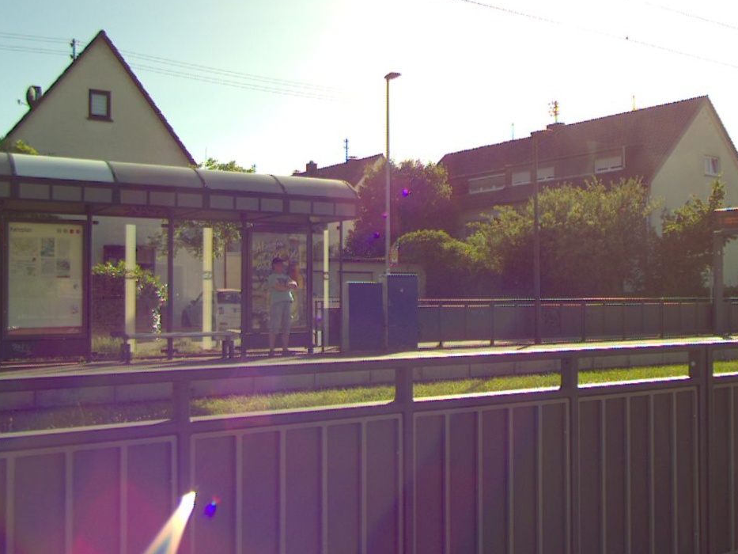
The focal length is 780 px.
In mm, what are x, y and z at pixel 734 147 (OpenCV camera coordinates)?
(21693, -7372, 46993)

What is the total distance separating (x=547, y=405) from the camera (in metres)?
9.38

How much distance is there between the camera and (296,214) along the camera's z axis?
14.8m

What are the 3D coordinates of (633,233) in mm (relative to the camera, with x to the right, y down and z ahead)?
(12268, -1935, 36541)

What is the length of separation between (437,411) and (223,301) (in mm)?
17272

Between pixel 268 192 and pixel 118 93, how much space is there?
17.1m

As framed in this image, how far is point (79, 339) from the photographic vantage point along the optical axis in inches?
497

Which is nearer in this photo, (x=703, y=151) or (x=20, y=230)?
(x=20, y=230)

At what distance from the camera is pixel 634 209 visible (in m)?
34.9

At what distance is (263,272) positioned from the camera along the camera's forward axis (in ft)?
45.0

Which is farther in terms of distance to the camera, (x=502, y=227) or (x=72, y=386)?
(x=502, y=227)

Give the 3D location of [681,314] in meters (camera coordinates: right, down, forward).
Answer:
(8.31, 0.96, 21.05)

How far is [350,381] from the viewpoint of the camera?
10697 mm

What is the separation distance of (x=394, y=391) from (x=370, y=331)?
5.52 meters

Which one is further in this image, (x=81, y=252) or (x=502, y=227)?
(x=502, y=227)

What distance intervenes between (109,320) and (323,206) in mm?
11627

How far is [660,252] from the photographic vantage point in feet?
114

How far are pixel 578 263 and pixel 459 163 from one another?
1043 inches

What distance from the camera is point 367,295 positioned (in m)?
15.3

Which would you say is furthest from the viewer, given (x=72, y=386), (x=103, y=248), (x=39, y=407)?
(x=103, y=248)

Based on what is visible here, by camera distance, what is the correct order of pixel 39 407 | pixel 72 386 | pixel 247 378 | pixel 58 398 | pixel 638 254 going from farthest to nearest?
pixel 638 254
pixel 247 378
pixel 72 386
pixel 58 398
pixel 39 407

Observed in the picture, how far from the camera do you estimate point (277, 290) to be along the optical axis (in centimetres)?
1371

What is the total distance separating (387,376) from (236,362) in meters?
2.33
